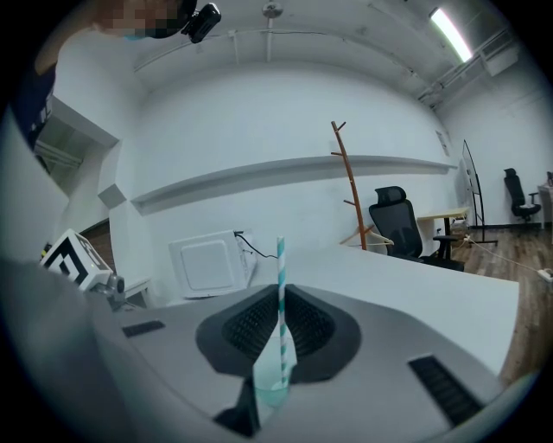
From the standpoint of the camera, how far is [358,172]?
1.18 metres

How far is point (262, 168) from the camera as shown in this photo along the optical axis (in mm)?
1019

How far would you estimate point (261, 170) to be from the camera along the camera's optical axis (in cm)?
104.3

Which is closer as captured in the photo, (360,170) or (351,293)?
(351,293)

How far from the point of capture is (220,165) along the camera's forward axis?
2.952 ft

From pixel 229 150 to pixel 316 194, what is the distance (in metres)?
0.81

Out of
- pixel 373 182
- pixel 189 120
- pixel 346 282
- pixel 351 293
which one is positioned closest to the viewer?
pixel 351 293

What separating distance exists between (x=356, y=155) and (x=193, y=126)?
150.2cm

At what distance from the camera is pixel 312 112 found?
1.01m

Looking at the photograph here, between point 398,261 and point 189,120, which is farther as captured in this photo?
point 189,120

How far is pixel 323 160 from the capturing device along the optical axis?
1065 millimetres

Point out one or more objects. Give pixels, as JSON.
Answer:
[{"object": "teal-and-white striped straw", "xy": [280, 298]}]

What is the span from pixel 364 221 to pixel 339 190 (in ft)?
1.29

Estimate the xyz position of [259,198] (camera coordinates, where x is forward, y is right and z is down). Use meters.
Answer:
(1.063, -0.181, -0.177)

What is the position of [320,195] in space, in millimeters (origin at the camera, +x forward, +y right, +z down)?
(1117, 341, -212)

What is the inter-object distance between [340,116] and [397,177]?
996 millimetres

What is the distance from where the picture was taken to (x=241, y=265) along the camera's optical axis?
0.45 m

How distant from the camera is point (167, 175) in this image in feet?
2.79
